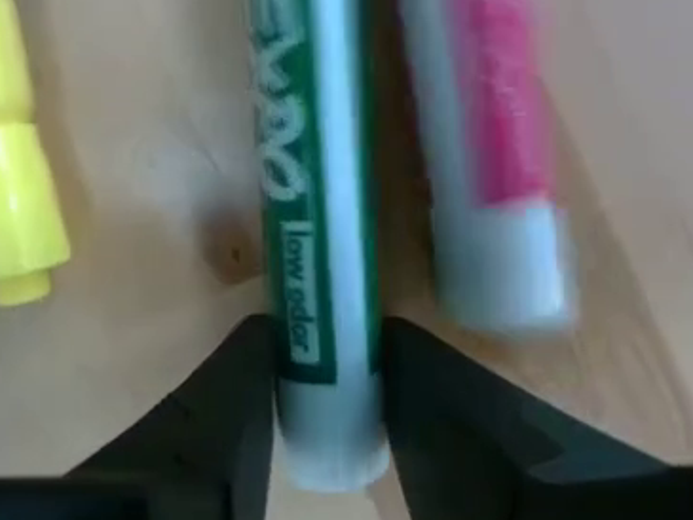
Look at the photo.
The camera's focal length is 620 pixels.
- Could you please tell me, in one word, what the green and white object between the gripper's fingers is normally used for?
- Writing
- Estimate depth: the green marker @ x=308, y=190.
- Roughly 8.2 cm
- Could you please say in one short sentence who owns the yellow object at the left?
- I'm afraid I can't tell who owns it from the photo.
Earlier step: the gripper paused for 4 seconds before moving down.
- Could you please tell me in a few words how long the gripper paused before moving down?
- 4 seconds
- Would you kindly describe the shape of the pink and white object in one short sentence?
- It is a long cylinder with a flat end.
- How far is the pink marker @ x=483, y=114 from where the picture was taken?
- Roughly 8.1 cm
